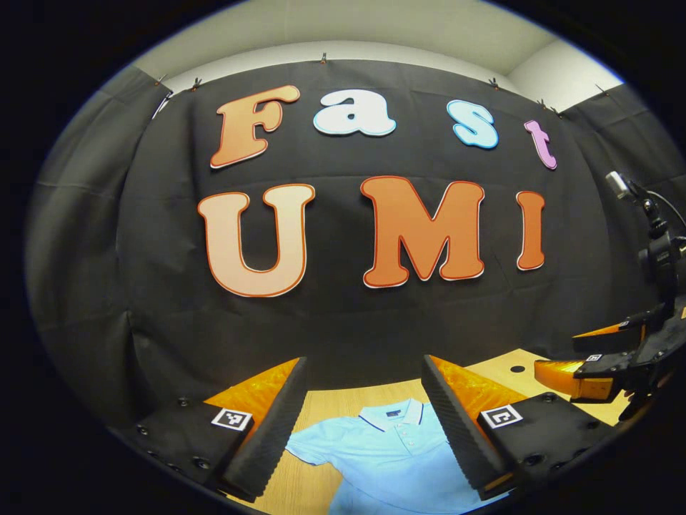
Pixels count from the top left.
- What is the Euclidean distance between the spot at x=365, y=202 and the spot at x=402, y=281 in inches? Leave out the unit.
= 10.0
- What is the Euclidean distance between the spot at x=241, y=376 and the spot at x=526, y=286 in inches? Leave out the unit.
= 39.4
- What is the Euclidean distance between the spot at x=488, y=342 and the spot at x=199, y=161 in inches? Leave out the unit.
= 46.4
